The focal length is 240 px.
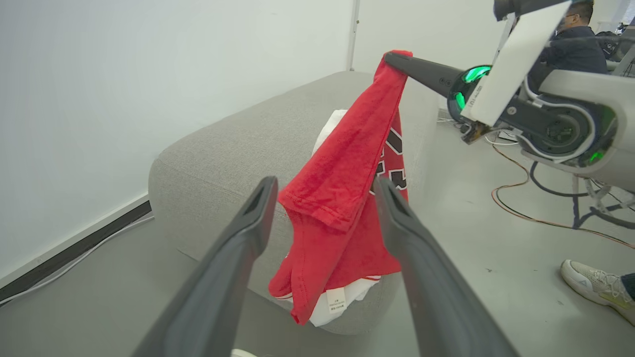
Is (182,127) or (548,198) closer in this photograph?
(182,127)

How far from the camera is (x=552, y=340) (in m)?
0.555

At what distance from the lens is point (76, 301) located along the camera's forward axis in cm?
51.6

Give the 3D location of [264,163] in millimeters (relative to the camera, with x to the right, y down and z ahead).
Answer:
(-100, -14, 455)

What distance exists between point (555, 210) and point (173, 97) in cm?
156.8

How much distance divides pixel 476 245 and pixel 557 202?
0.647m

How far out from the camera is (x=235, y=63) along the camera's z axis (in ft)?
2.910

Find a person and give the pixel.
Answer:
(571,35)

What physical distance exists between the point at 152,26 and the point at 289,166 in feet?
1.792

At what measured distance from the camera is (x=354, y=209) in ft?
0.843

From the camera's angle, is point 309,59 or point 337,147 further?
point 309,59

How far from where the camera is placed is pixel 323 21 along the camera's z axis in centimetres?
132.6

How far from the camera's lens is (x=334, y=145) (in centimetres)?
24.8

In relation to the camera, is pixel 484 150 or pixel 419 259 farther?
pixel 484 150

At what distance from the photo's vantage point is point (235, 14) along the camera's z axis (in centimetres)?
80.4

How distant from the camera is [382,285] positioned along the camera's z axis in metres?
0.370

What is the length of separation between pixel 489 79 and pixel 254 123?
497mm

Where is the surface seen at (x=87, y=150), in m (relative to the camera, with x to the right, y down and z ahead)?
(-0.569, -0.049, 0.570)
